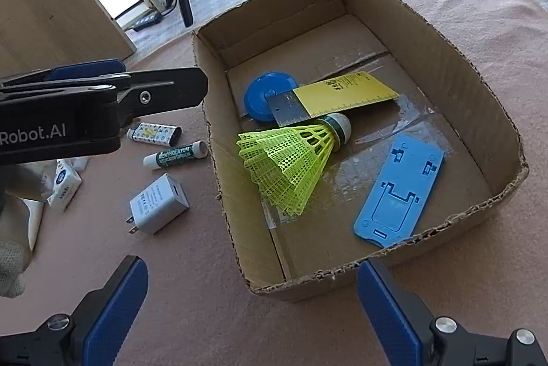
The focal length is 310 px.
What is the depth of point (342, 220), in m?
0.199
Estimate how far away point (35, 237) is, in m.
0.356
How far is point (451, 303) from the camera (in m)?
0.148
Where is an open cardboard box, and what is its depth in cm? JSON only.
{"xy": [494, 110], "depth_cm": 13.1}
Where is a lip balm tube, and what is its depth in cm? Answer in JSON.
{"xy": [175, 155], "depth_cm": 28.6}
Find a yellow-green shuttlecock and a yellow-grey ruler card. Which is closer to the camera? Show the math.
Yellow-green shuttlecock: pixel (289, 160), depth ≈ 18.1 cm
Yellow-grey ruler card: pixel (342, 95), depth ≈ 22.7 cm
Comparison: 18.1 < 22.7
Answer: yellow-green shuttlecock
